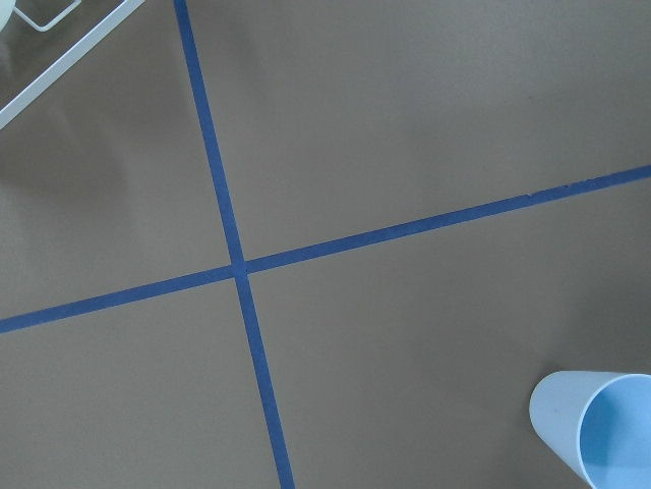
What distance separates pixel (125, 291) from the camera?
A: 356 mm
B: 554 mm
A: 356 mm
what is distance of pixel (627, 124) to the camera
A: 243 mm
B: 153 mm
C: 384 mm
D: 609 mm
C: 384 mm
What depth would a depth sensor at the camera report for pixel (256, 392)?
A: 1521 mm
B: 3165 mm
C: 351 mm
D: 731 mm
C: 351 mm
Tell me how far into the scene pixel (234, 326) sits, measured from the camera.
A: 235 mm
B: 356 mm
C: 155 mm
B: 356 mm
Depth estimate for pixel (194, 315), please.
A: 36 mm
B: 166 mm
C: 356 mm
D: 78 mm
C: 356 mm
